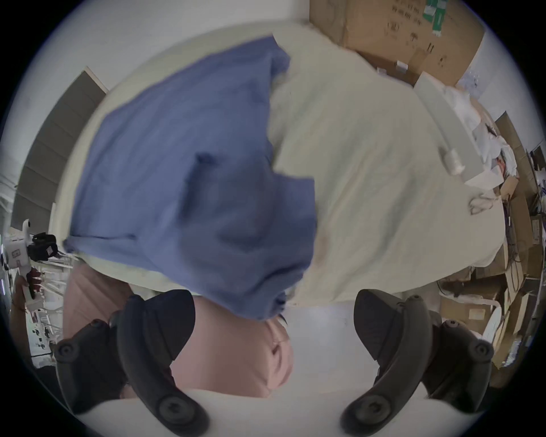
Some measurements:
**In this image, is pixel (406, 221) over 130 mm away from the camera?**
yep

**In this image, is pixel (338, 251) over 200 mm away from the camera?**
nope

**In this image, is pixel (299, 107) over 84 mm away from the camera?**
yep

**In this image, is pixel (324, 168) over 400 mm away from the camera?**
nope

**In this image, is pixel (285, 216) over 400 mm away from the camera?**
nope

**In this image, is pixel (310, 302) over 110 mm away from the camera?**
yep

